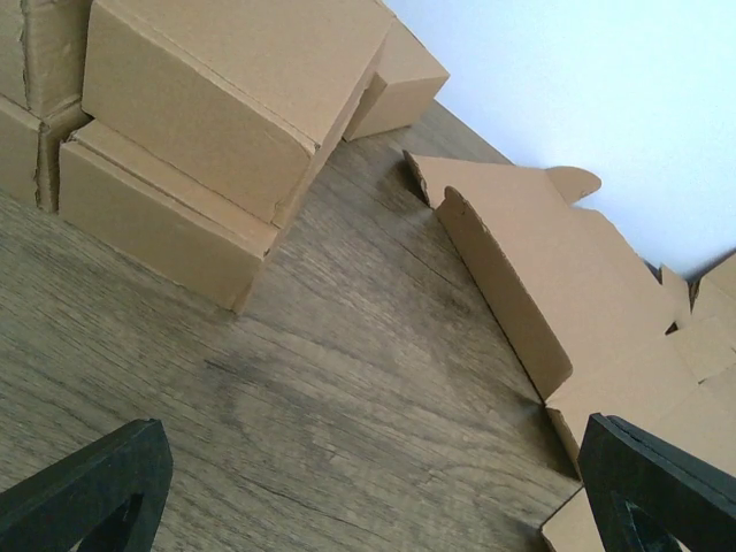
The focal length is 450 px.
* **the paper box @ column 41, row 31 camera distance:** 15.4 cm
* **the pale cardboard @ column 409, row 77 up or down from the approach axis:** up
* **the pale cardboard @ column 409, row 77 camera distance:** 36.0 cm
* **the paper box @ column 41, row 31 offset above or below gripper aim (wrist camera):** 8.4 cm up
